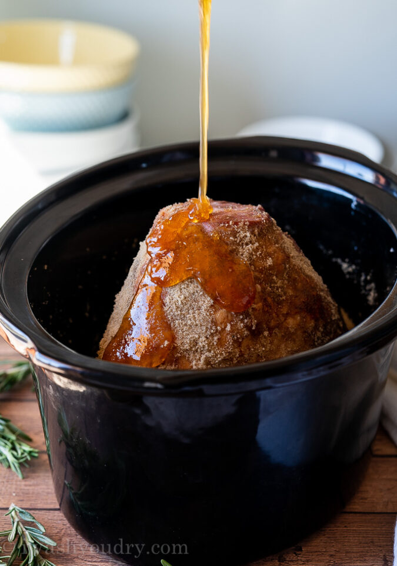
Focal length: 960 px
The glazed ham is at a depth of 67.3 cm.
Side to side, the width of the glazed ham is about 15.5 cm.
